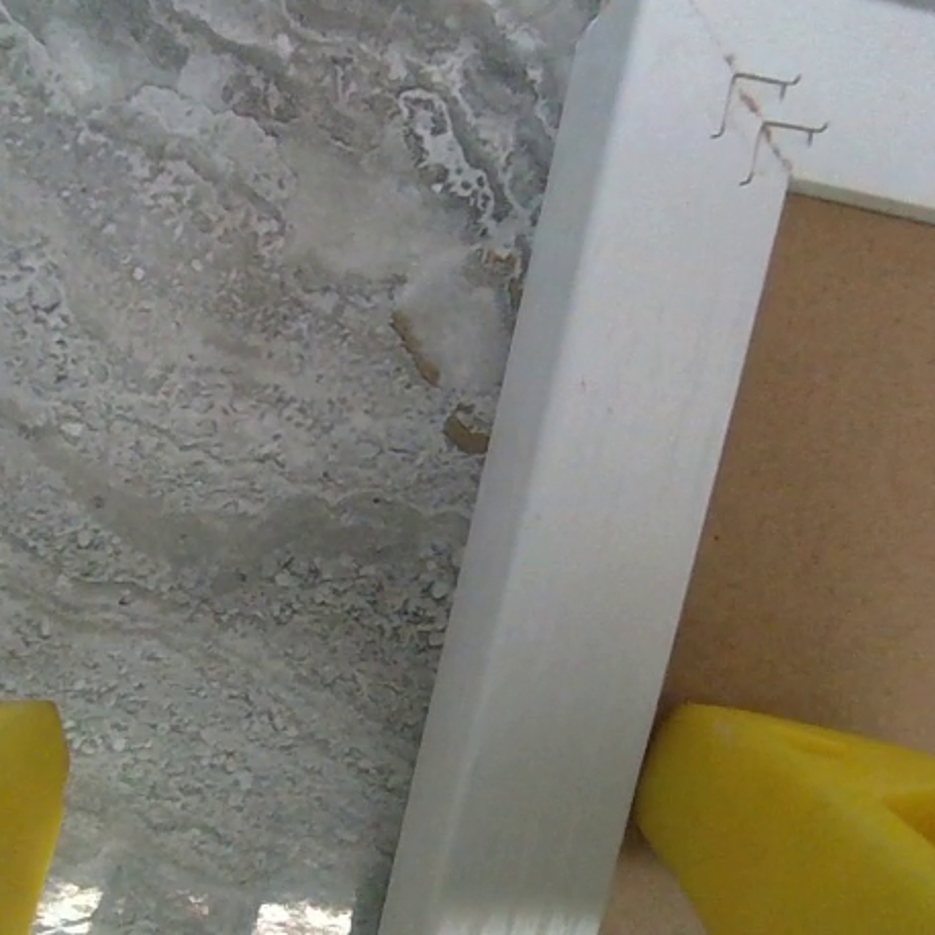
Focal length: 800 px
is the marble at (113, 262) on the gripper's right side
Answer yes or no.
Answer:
No.
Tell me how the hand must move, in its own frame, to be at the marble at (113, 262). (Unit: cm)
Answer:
Left by 3.3 cm / up by 4.9 cm / forward by 3.1 cm.
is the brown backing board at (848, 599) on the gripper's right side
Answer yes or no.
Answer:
Yes.
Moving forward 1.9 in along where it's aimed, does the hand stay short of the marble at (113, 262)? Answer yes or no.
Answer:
No.
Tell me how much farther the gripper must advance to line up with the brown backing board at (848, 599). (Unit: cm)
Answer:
1.1 cm.
